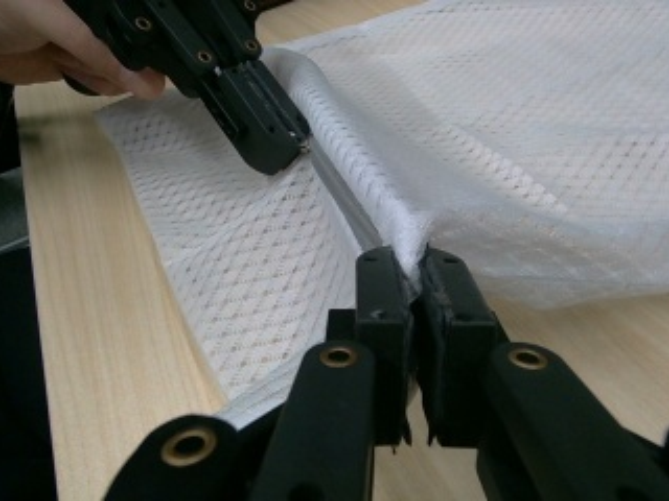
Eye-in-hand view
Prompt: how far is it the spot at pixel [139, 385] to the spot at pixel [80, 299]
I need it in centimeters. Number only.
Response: 5.9

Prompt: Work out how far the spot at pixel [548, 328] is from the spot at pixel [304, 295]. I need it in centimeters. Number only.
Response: 9.0

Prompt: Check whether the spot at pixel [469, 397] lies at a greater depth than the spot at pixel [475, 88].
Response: no

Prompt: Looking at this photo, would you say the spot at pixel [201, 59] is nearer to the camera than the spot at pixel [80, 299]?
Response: yes

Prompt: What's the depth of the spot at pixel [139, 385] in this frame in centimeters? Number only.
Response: 17.1

